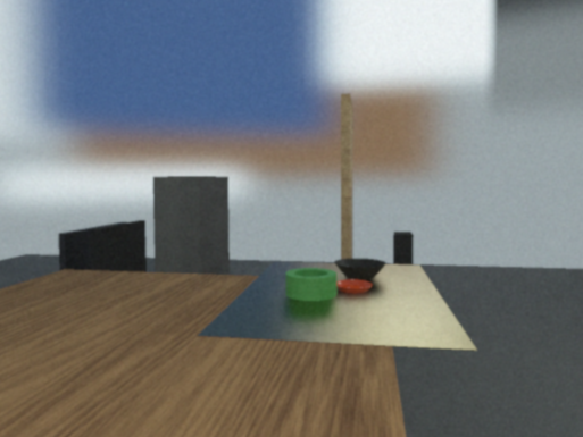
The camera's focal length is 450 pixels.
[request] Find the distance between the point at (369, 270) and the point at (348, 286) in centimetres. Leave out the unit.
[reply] 9.0
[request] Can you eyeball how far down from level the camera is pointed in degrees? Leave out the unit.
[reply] 5
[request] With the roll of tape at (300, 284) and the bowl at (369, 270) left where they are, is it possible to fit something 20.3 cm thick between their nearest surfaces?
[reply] No
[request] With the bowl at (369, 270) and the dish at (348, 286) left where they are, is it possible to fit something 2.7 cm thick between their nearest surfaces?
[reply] Yes
